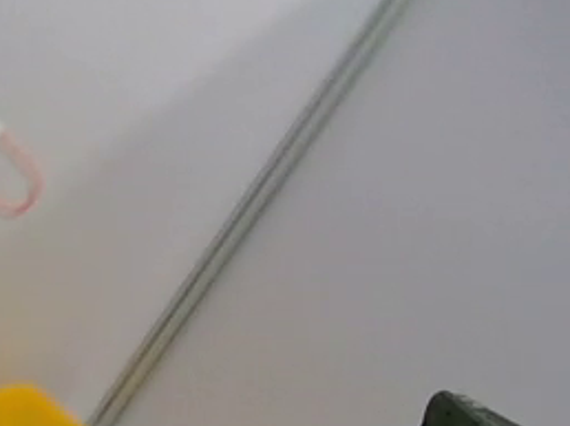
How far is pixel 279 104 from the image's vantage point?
1.185 meters

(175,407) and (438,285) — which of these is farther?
(175,407)

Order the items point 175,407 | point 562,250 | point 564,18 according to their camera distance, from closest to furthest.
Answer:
point 562,250, point 564,18, point 175,407

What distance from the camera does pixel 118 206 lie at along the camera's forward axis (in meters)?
1.075

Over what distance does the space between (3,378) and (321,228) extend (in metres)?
0.467

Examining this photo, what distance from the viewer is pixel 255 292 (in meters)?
1.192

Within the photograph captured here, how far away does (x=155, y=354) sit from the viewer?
4.028 feet

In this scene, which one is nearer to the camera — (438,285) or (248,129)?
(438,285)

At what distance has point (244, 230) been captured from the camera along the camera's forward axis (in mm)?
1219

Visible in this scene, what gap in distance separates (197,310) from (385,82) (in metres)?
0.406

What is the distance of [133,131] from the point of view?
1.031 m

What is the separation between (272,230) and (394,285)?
0.665ft

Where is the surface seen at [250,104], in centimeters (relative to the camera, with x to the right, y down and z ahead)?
(-4.8, -14.0, 114.8)

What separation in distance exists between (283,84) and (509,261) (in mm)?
373

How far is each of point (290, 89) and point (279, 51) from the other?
65mm

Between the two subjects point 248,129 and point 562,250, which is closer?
point 562,250

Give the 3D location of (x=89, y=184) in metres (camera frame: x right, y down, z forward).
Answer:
(-0.236, -0.034, 1.025)

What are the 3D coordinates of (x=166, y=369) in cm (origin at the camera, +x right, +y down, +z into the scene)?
(-17.2, 22.7, 122.2)

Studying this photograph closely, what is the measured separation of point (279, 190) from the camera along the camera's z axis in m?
1.223

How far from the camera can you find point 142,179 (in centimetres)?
108.1

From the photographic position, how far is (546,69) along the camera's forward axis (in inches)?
42.99

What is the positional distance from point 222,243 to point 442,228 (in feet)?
1.030

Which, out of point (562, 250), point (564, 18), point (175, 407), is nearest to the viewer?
point (562, 250)
